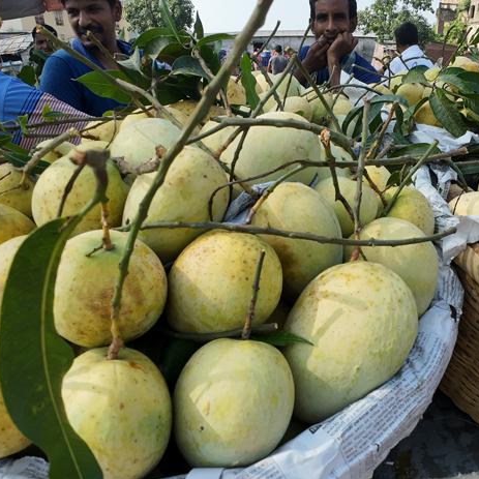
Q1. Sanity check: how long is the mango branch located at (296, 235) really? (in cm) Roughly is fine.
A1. Somewhere around 32 centimeters.

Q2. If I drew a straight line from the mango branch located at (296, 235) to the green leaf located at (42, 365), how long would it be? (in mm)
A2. Looks like 289 millimeters.

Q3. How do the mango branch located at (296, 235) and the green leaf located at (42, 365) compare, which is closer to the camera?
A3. Pretty sure it's the green leaf.

